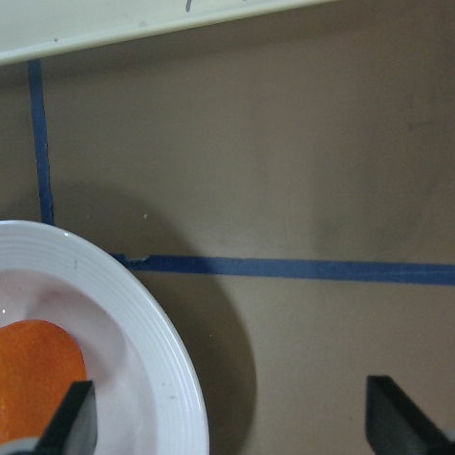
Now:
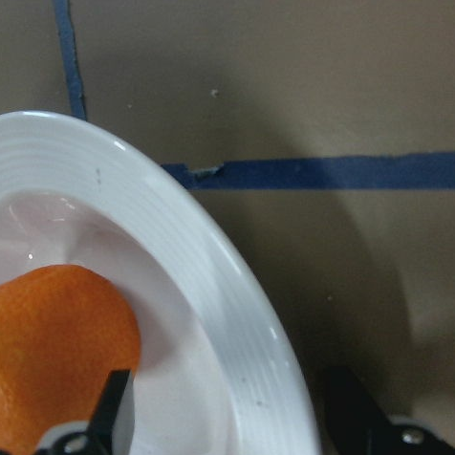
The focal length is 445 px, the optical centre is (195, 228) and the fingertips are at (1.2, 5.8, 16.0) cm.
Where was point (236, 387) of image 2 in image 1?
[158, 389]
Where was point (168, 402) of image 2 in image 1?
[103, 415]
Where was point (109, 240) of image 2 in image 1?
[65, 302]
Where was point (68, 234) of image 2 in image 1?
[31, 298]
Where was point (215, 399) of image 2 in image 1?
[139, 405]
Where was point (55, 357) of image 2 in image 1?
[40, 380]
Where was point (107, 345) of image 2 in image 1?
[69, 373]
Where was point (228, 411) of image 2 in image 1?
[149, 410]
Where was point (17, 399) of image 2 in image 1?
[16, 409]
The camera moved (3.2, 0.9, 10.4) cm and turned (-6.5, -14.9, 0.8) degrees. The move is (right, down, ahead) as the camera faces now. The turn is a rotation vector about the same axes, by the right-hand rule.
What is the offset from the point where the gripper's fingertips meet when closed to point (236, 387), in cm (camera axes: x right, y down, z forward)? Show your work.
Match in image 1: (158, 389)
Lens distortion: small
Corrected for the turn = (158, 389) rotated by (6.5, 14.9, -0.8) degrees = (276, 335)
Shift in y = 335 − 387 = -52 px
Pixels from centre = 335 − 228 = 107 px
Depth = (focal length × move down − pixels from centre × move ahead) / shift = (445 × 0.9 − 107 × 10.4) / (-52) = (400.5 − 1112.8) / (-52) = -712.3 / (-52) = 13.7 cm
Right of the camera = (x − centre x) × depth / focal length = (236 − 195) × 13.7 / 445 = 1.3 cm
Down from the camera = (y − centre y) × depth / focal length = (387 − 228) × 13.7 / 445 = 4.9 cm
Offset = (right, down, depth) − fingertips = (1.3, 4.9, 13.7) − (1.2, 5.8, 16.0) = (0.1, -0.9, -2.3) cm
Would closing now pinch that exact spot? maybe
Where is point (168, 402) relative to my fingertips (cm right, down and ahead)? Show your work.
Match in image 1: (103, 415)
Lens distortion: small
Corrected for the turn = (103, 415) rotated by (6.5, 14.9, -0.8) degrees = (224, 356)
Shift in x = 224 − 168 = 56 px
Pixels from centre = 224 − 195 = 29 px
Depth = (focal length × move right − pixels from centre × move ahead) / shift = (445 × 3.2 − 29 × 10.4) / 56 = (1424 − 301.6) / 56 = 1122.4 / 56 = 20.0 cm
Right of the camera = (x − centre x) × depth / focal length = (168 − 195) × 20.0 / 445 = -1.2 cm
Down from the camera = (y − centre y) × depth / focal length = (402 − 228) × 20.0 / 445 = 7.8 cm
Offset = (right, down, depth) − fingertips = (-1.2, 7.8, 20.0) − (1.2, 5.8, 16.0) = (-2.4, 2.0, 4.0) cm
Would closing now pinch that exact spot? no
